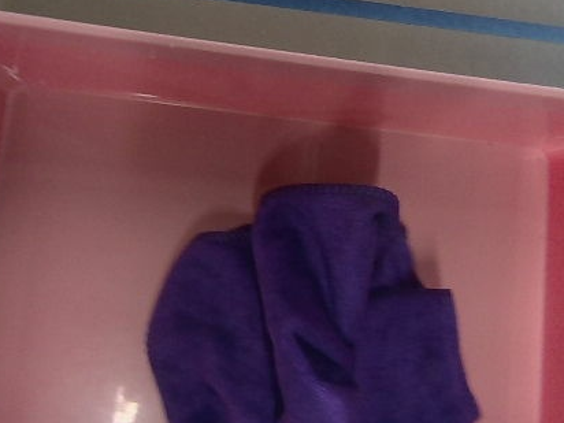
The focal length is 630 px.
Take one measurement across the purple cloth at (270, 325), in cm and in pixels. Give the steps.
Physical span ≈ 15.1 cm
Opposite edges: (151, 325), (455, 325)
Span in pixels = 455 − 151 = 304 px
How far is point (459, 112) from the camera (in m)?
0.31
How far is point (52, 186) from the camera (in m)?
0.33
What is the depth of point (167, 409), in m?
0.32
